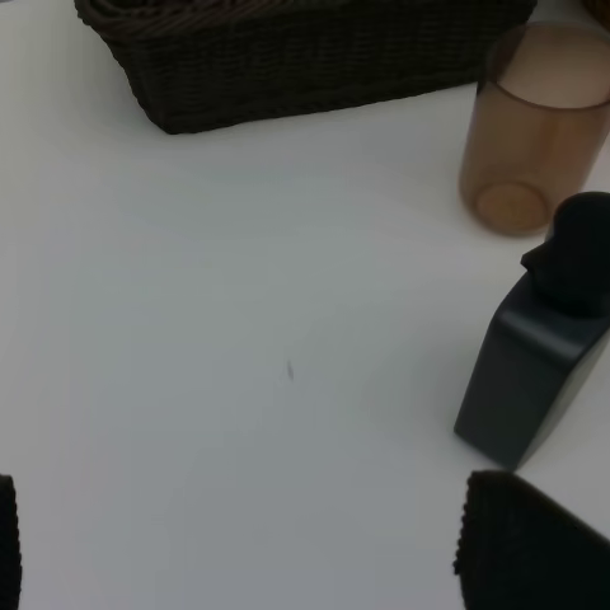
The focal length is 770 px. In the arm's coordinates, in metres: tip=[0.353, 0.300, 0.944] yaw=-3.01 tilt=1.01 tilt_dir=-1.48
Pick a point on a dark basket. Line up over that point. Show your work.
Dark basket: at (314, 57)
Going straight down, the gripper lands: below the image
Offset right in the image: about 0.068 m
Offset up in the image: about 0.339 m
Image right, in the arm's axes = (cos(yaw), sin(yaw)) = (cos(-3.01), sin(-3.01)) = (-0.991, -0.131)
Image up, in the arm's axes = (-sin(yaw), cos(yaw)) = (0.131, -0.991)
Move = offset right * image right + offset up * image up = 0.068 * (-0.991, -0.131) + 0.339 * (0.131, -0.991) = (-0.023, -0.345) m
New position = tip + move = (0.353, 0.300) + (-0.023, -0.345) = (0.330, -0.045) m
Length of the move = sqrt((-0.023)^2 + (-0.345)^2) = 0.346 m
Lined up to begin with (within 0.02 m)? 0.346 >= 0.02, so no
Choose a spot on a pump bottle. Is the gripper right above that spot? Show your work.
Pump bottle: at (549, 342)
Going straight down, the gripper lands: below the image
Offset right in the image: about 0.123 m
Offset up in the image: about 0.102 m
Image right, in the arm's axes = (cos(yaw), sin(yaw)) = (cos(-3.01), sin(-3.01)) = (-0.991, -0.131)
Image up, in the arm's axes = (-sin(yaw), cos(yaw)) = (0.131, -0.991)
Move = offset right * image right + offset up * image up = 0.123 * (-0.991, -0.131) + 0.102 * (0.131, -0.991) = (-0.109, -0.117) m
New position = tip + move = (0.353, 0.300) + (-0.109, -0.117) = (0.244, 0.183) m
Length of the move = sqrt((-0.109)^2 + (-0.117)^2) = 0.160 m
Lined up (within 0.02 m)? 0.160 >= 0.02, so no
